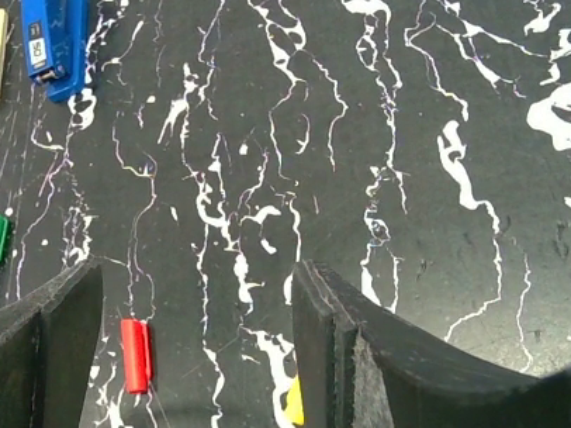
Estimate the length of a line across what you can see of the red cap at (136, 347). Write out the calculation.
Actual span ~ 4.1 cm
Edges: (134, 319), (140, 392)
Span in the image = sqrt((140 - 134)**2 + (392 - 319)**2) = 73 px
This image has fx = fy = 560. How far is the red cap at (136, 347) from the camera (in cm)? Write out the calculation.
Depth = focal length * actual span / span in the image = 560 * 4.1 / 73 = 31.5 cm
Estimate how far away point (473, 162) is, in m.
0.287
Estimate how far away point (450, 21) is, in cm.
32.4
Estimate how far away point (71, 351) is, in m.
0.114
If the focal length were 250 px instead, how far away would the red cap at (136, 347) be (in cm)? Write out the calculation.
Depth = focal length * actual span / span in the image = 250 * 4.1 / 73 = 14.0 cm
